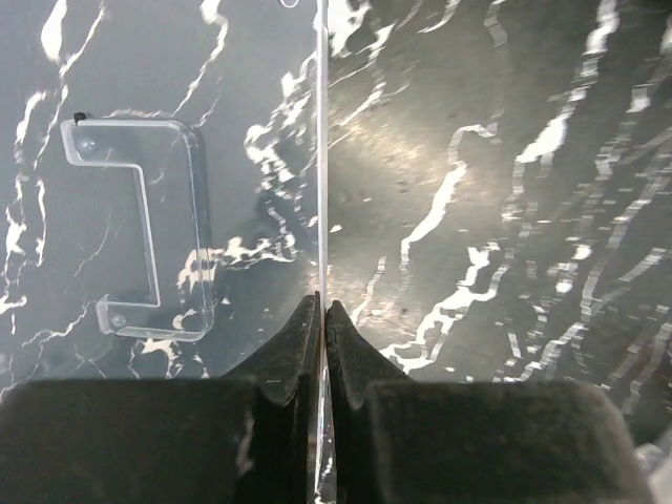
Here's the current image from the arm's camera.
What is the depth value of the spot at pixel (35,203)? 201 mm.
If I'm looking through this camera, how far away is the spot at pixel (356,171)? 211 mm.
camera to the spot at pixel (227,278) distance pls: 220 mm.
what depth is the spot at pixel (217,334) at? 228 mm.
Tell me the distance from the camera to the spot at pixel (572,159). 219 mm.
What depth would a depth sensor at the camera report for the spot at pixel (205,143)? 201 mm.
